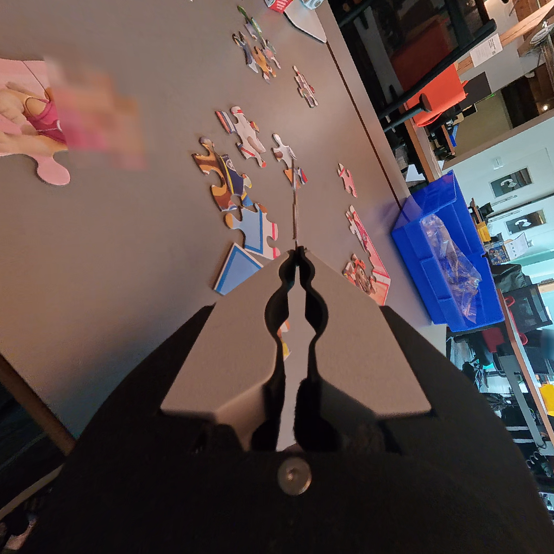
Q1. I'm trying to figure out if the spot at x=0, y=155 or the spot at x=230, y=110 is closer to the camera. Which?
A1. spot at x=0, y=155

Q2. Which sits in front relative to the camera, the spot at x=313, y=188 or the spot at x=119, y=184?
A2. spot at x=119, y=184

Q3. Along the viewing direction, how far away is the spot at x=469, y=371? Give it in cm. Number only.
A3. 277

Q4. More than 200 cm between the camera and the spot at x=400, y=154? Write 1 for yes and 0 for no.
A4. 1

